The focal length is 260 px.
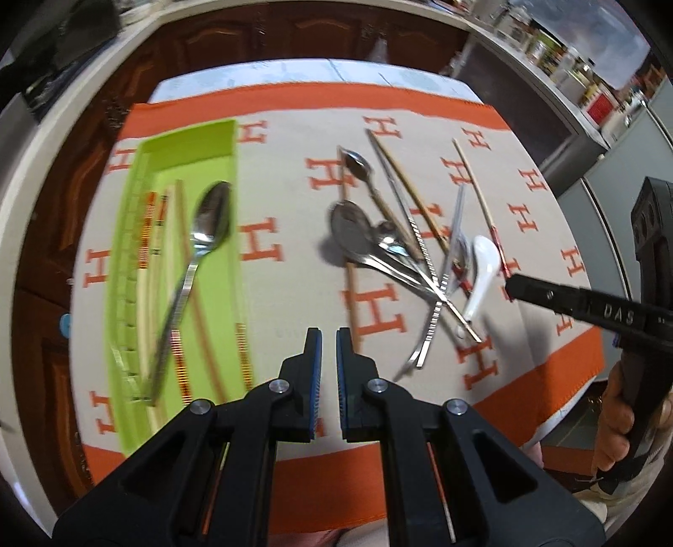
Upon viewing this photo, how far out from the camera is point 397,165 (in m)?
0.28

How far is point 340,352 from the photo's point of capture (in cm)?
10.2

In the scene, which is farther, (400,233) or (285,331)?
(400,233)

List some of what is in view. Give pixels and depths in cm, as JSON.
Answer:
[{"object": "green tray", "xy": [219, 131], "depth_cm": 22.7}]

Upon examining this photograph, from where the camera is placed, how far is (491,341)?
214mm

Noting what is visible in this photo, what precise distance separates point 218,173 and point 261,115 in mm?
112

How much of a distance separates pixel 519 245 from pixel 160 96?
1.983ft

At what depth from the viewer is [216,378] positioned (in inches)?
6.87

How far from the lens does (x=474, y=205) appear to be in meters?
0.28

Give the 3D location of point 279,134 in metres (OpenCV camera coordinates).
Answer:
(-0.061, -0.156, 0.278)

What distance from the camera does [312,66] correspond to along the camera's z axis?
1.209ft

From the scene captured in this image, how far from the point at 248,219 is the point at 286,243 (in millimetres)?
45

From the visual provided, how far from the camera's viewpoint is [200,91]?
1.038ft

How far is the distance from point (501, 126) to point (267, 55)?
748 mm

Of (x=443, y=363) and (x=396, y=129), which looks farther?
(x=396, y=129)

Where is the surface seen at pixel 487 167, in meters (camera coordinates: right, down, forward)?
(0.231, -0.143, 0.312)

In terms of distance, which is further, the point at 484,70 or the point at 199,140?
the point at 484,70

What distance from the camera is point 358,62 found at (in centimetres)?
39.7
